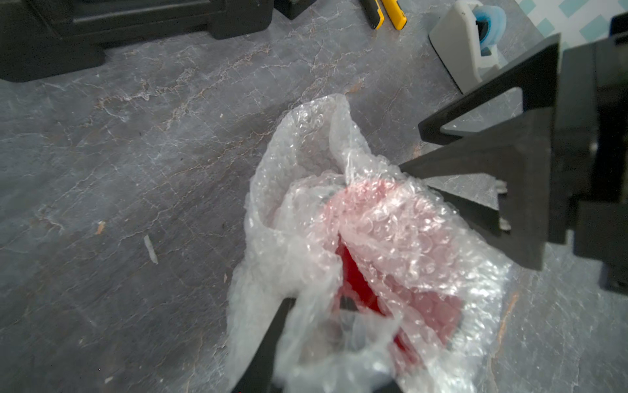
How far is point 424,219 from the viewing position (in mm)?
109

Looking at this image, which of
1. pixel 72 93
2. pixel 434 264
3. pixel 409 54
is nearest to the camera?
pixel 434 264

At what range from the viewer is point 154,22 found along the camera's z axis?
184 millimetres

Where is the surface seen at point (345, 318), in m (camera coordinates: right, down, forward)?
(0.010, 0.042, 0.077)

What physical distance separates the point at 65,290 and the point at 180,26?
0.683 feet

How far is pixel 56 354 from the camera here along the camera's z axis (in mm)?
127

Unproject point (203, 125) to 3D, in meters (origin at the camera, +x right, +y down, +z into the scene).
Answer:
(-0.097, -0.053, 0.190)

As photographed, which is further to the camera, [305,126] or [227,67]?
[227,67]

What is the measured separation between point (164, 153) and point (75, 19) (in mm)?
103

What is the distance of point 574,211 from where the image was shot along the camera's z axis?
8.6cm

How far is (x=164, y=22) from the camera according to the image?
0.187m

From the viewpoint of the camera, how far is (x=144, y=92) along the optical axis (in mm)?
183

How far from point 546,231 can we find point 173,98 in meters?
0.256

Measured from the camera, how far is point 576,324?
230 mm

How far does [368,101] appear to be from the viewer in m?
0.253

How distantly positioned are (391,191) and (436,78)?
0.271m

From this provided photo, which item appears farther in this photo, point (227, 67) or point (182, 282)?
point (227, 67)
